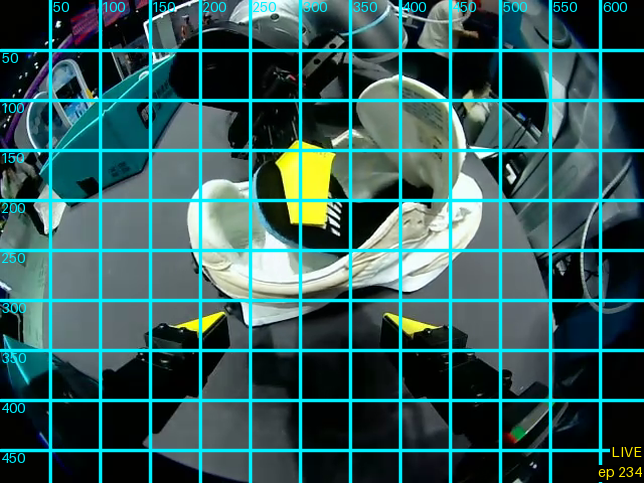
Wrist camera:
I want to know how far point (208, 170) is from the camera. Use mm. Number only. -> 261
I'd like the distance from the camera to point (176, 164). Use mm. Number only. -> 272
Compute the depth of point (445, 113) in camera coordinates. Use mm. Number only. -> 64
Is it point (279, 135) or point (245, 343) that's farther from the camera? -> point (245, 343)
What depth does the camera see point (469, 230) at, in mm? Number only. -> 161
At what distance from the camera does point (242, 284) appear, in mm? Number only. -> 106
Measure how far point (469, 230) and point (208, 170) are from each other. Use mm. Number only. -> 322
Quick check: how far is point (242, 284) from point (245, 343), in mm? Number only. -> 95
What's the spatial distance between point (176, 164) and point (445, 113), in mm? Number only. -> 351
